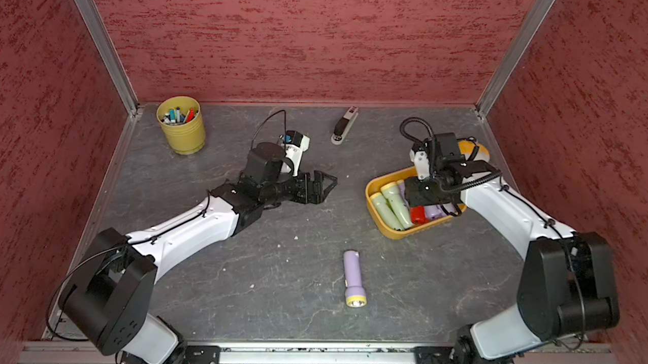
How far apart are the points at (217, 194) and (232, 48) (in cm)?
58.8
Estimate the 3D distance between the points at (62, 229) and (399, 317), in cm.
82.9
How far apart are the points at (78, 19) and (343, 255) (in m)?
0.916
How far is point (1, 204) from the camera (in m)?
0.710
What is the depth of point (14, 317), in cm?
74.7
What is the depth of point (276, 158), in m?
0.656
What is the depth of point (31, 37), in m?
0.789
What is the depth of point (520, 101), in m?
1.087
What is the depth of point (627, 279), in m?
0.737
